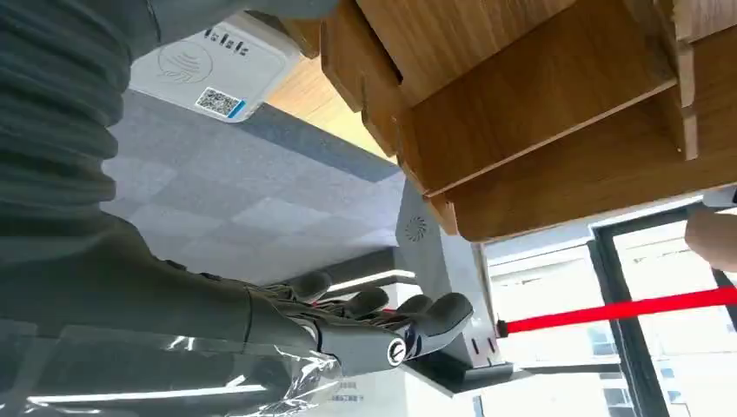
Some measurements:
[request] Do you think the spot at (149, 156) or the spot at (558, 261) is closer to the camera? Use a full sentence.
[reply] Weighing the spot at (149, 156) against the spot at (558, 261) for camera distance, the nearer is the spot at (149, 156).
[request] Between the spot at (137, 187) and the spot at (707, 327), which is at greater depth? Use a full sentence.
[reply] Between the spot at (137, 187) and the spot at (707, 327), the object deeper in the scene is the spot at (707, 327).
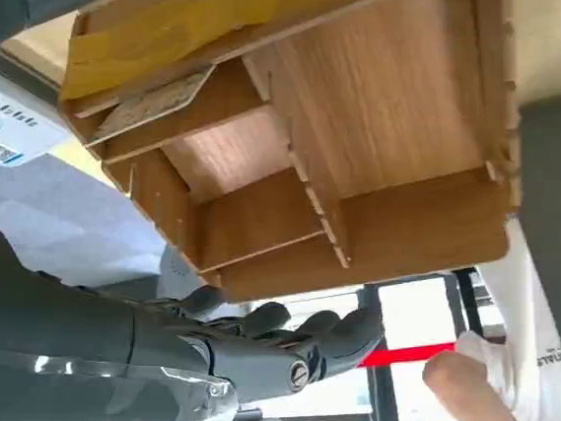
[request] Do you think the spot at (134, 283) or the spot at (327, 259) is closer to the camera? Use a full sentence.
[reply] Weighing the spot at (134, 283) against the spot at (327, 259) for camera distance, the nearer is the spot at (327, 259).
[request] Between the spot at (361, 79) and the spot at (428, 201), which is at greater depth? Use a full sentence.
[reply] Between the spot at (361, 79) and the spot at (428, 201), the object deeper in the scene is the spot at (428, 201).
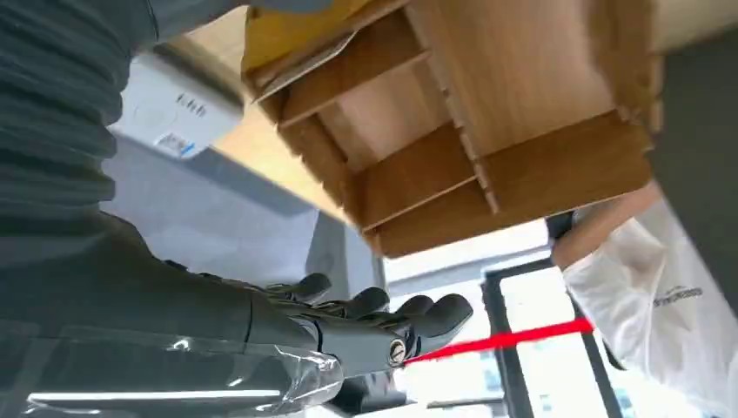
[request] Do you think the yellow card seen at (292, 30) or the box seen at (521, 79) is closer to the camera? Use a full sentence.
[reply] Weighing the yellow card seen at (292, 30) against the box seen at (521, 79) for camera distance, the nearer is the yellow card.
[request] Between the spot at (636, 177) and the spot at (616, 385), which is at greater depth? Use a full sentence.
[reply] Between the spot at (636, 177) and the spot at (616, 385), the object deeper in the scene is the spot at (616, 385).
